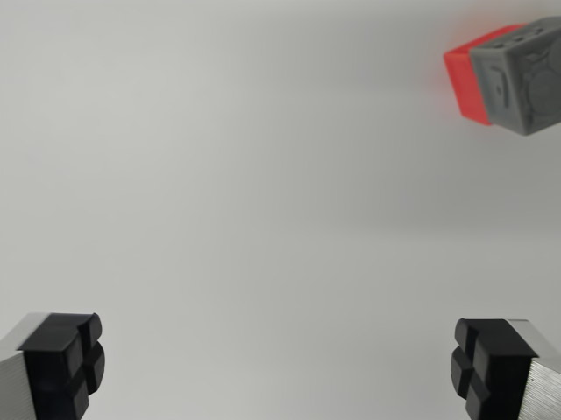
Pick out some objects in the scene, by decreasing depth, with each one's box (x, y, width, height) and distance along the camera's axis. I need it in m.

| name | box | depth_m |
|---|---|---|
| red plastic block | [444, 24, 81, 101] | 0.334 |
| gray plastic block | [470, 17, 91, 118] | 0.262 |

